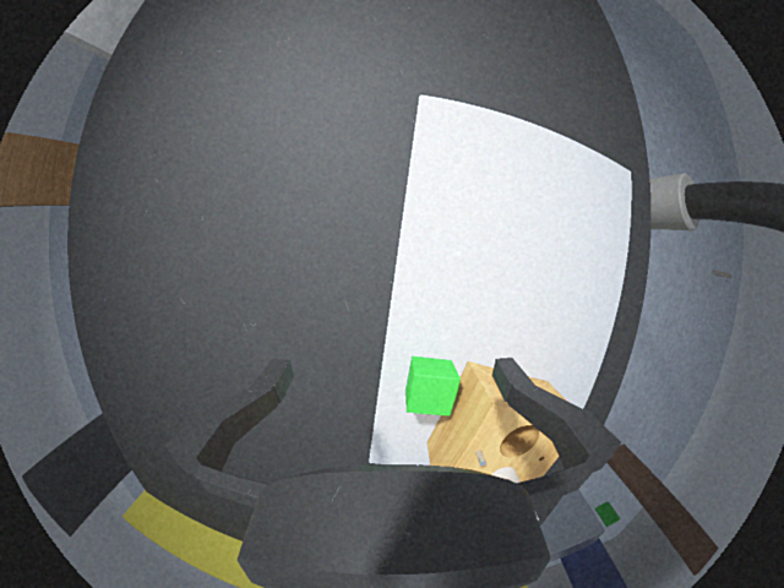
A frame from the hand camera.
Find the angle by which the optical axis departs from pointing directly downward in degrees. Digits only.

11

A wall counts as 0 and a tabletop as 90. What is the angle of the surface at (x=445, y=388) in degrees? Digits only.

90

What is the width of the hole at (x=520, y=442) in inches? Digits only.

1.5

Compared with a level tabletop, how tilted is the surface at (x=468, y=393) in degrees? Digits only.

90

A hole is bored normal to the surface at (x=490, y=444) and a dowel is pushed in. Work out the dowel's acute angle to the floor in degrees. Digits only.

90

